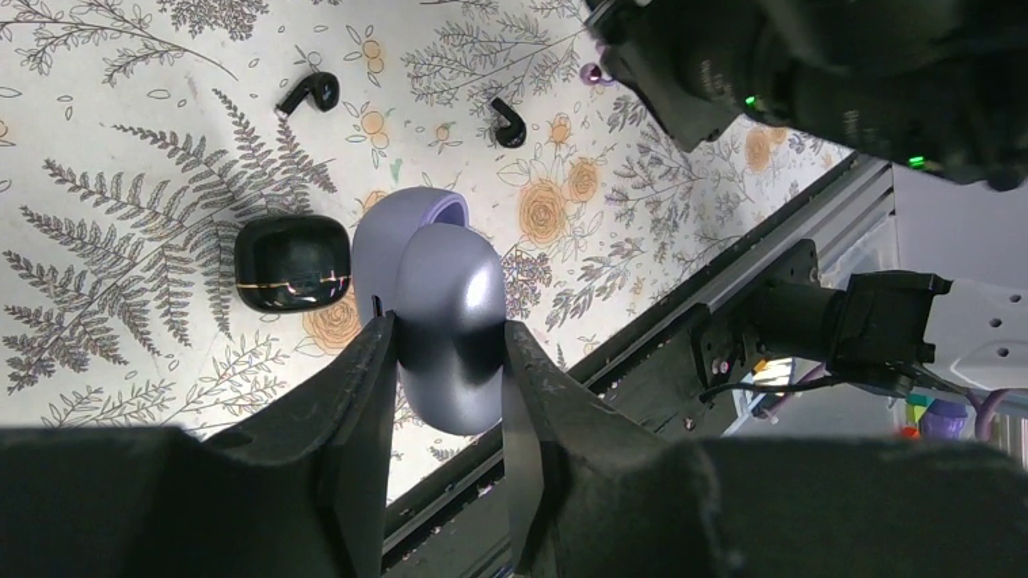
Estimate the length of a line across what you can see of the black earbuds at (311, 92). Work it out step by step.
Physical span ~ 2.5 cm
Edge pixels: (286, 95), (339, 90)
Span in pixels = sqrt((339 - 286)**2 + (95 - 90)**2) = 53 px
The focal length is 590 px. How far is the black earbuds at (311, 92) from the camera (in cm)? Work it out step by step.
Distance from the camera = focal length * physical span / span in pixels = 590 * 2.5 / 53 = 27.8 cm
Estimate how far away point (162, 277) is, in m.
0.250
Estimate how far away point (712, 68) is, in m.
0.218
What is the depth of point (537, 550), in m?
0.070
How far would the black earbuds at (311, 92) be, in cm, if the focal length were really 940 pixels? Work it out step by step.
Distance from the camera = focal length * physical span / span in pixels = 940 * 2.5 / 53 = 44.3 cm
